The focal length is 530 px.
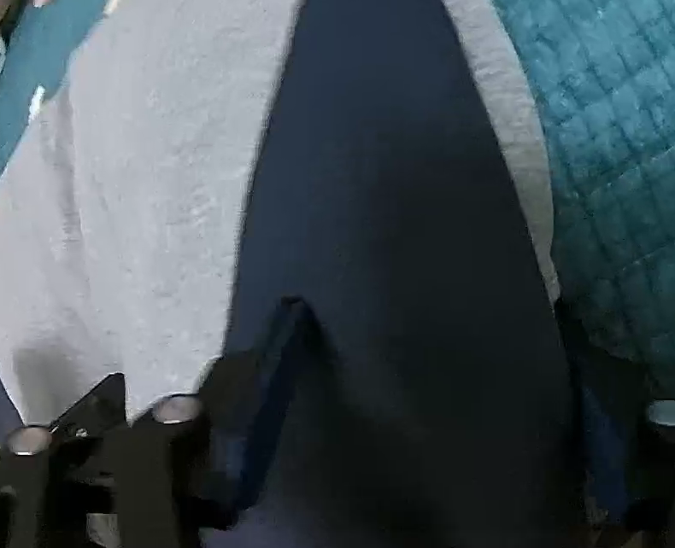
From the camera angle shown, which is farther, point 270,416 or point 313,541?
point 313,541

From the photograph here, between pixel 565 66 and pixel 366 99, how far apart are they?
0.051m

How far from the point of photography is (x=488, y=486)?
111 millimetres

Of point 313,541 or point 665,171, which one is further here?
point 313,541

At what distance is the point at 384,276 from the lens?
0.117 m

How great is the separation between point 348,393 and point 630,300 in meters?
0.070

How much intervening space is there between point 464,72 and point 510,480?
93mm

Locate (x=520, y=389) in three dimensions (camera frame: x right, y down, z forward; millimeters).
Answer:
(37, 25, 104)

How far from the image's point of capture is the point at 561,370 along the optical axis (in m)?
0.098

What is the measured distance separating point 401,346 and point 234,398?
4.3cm

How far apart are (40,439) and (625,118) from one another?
0.139 metres

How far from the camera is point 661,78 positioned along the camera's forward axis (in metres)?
0.099

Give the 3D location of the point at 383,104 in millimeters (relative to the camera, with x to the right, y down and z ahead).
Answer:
(10, -40, 119)

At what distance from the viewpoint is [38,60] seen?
44.5cm

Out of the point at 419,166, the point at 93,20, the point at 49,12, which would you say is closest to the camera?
the point at 419,166

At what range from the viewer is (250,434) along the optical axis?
8.1 centimetres

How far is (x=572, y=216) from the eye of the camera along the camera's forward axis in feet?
0.383

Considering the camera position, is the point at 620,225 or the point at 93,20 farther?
the point at 93,20

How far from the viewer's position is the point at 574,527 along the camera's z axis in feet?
0.336

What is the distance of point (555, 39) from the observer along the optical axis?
4.56 inches

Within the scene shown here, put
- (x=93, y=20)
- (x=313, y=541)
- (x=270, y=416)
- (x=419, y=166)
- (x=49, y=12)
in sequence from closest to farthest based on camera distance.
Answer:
(x=270, y=416) < (x=419, y=166) < (x=313, y=541) < (x=93, y=20) < (x=49, y=12)

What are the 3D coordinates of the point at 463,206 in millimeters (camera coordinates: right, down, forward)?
(26, -14, 108)

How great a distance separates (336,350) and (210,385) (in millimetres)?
39
